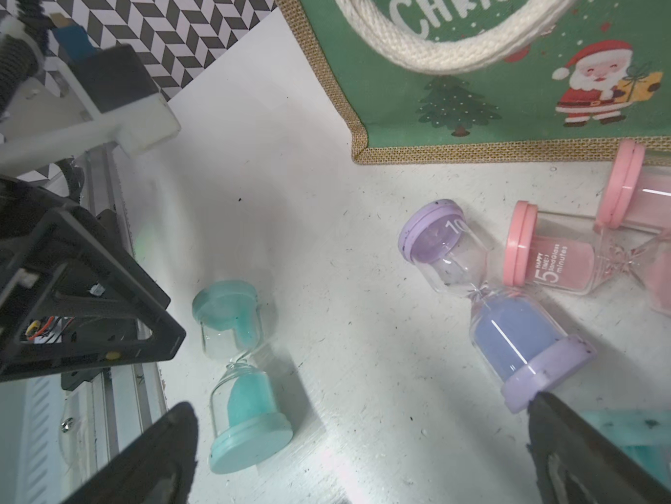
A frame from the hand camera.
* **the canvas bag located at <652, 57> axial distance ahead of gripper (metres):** 0.11
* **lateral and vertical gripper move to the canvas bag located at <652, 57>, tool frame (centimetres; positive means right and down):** 14, -9
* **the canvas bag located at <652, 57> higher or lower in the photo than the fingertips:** higher
